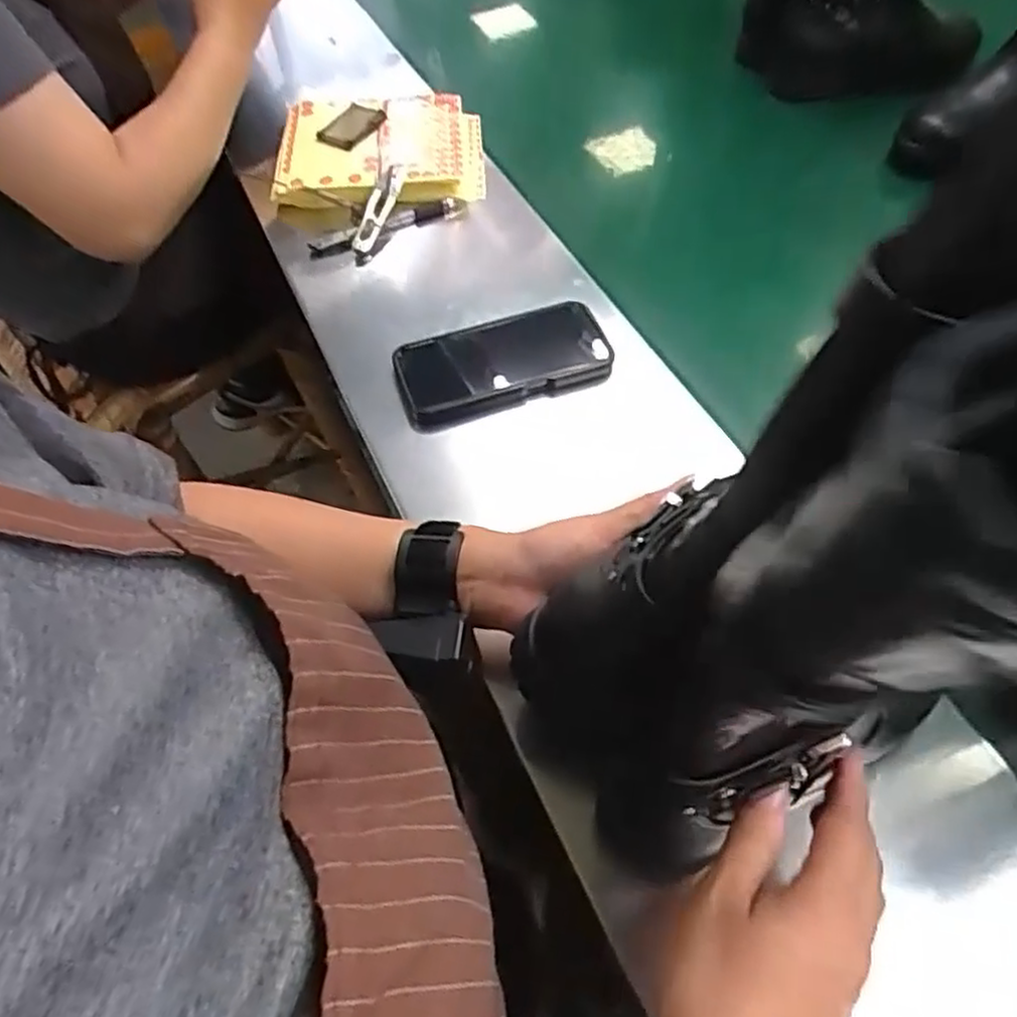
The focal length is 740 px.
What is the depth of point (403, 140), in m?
0.73
